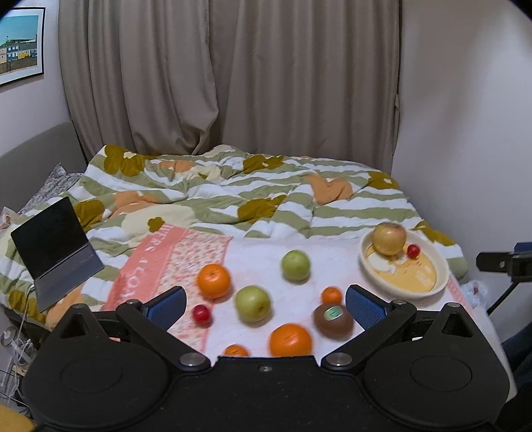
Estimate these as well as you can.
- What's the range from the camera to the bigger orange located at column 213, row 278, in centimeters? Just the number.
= 38.0
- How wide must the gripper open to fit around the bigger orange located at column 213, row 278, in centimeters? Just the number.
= 5.3
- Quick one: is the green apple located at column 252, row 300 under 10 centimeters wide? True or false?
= True
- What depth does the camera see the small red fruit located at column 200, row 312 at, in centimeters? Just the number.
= 34.6
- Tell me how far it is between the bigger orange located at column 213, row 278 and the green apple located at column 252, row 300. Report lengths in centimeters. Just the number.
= 7.7
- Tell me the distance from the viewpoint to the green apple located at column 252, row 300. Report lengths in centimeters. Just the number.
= 34.3
